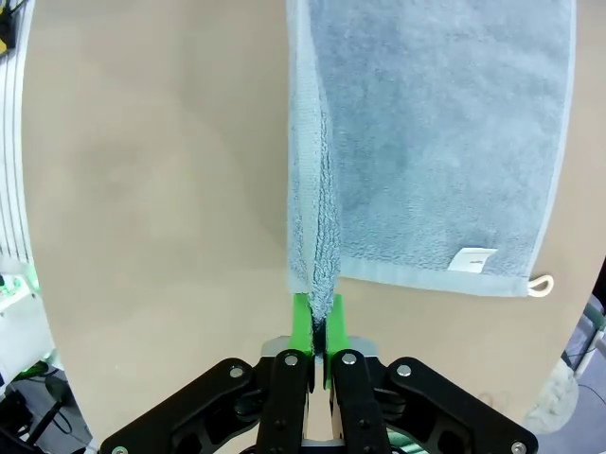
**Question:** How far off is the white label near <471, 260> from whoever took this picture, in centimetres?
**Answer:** The camera is 25.8 cm from the white label near <471, 260>.

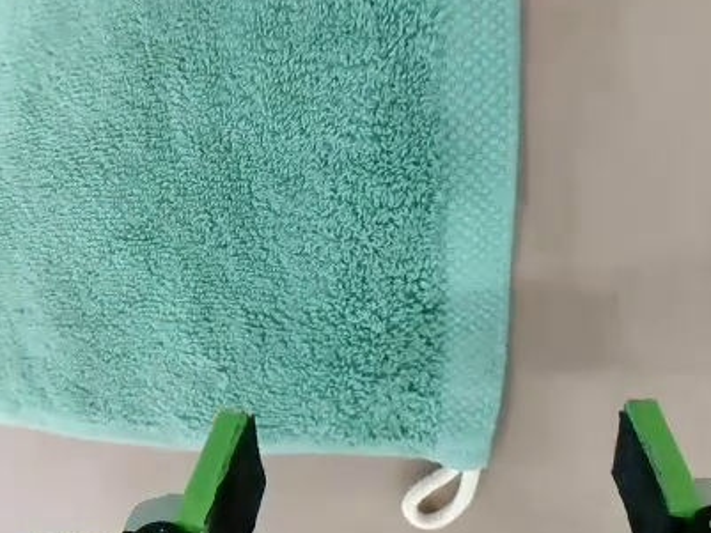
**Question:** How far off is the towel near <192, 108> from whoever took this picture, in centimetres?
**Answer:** The camera is 16.0 cm from the towel near <192, 108>.

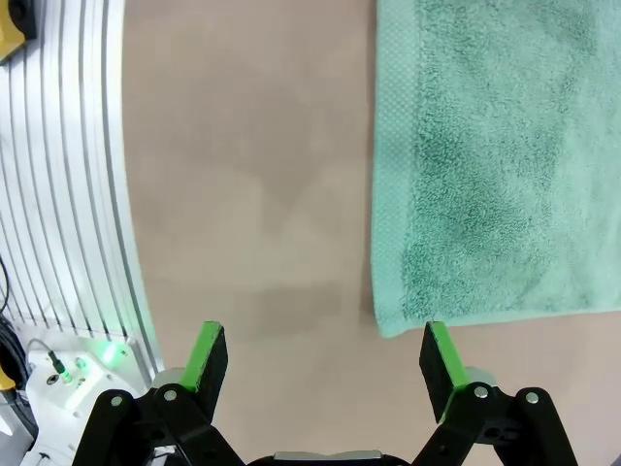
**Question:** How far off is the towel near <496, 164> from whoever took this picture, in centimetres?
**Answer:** The camera is 15.9 cm from the towel near <496, 164>.

